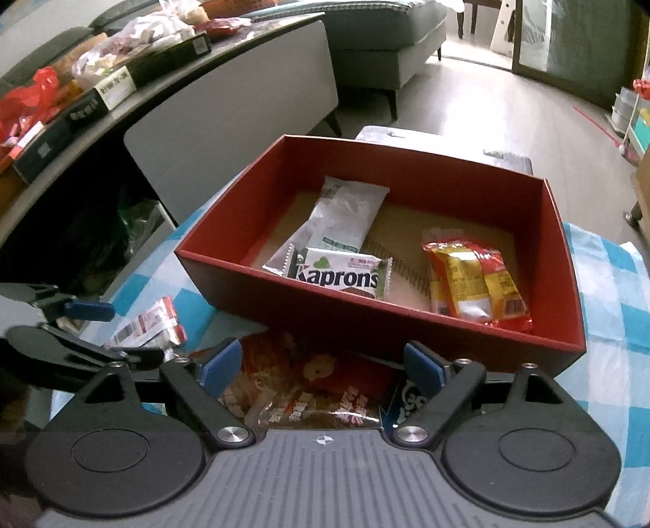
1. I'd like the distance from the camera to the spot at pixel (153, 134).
about 360 mm
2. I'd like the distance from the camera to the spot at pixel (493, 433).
about 52 mm
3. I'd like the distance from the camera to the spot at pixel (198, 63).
about 373 mm
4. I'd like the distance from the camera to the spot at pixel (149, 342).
about 232 mm
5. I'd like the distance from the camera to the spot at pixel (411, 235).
about 277 mm
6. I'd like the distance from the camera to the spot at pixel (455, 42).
about 1511 mm
